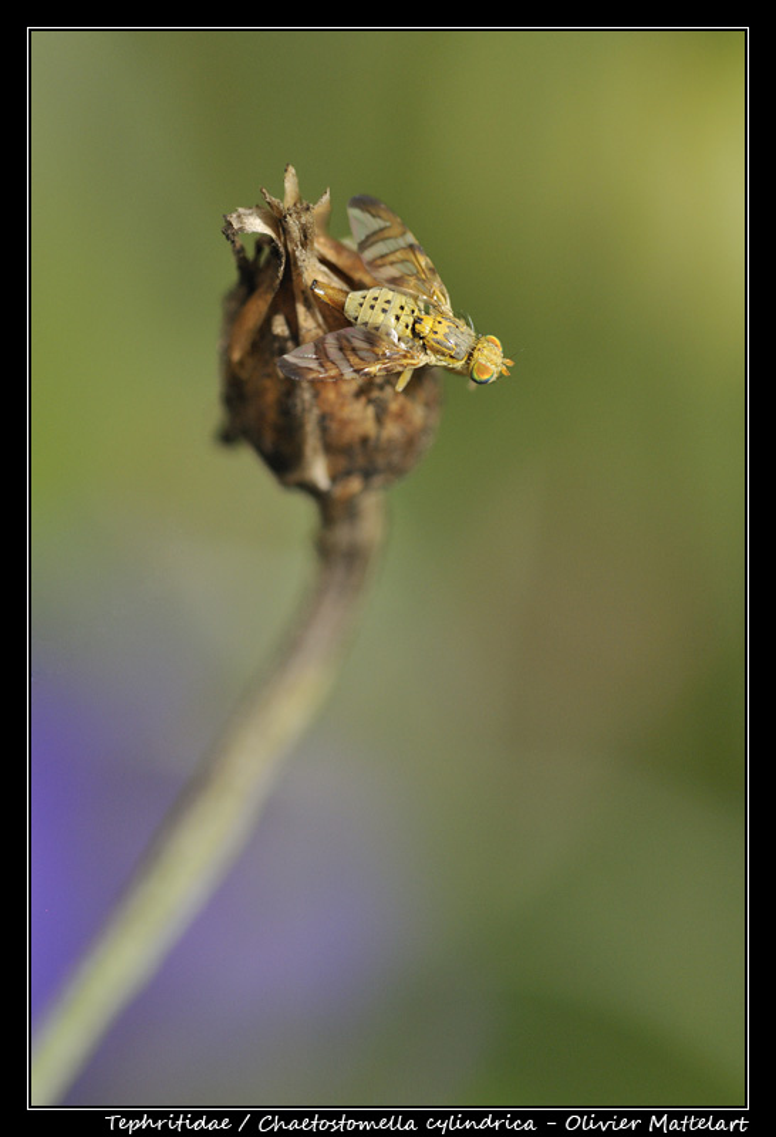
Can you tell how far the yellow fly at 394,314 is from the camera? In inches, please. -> 1.3 inches
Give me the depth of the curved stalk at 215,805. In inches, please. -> 1.4 inches
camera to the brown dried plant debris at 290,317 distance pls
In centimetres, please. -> 3.0 centimetres
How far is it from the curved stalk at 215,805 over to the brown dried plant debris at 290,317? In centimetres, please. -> 1.5 centimetres
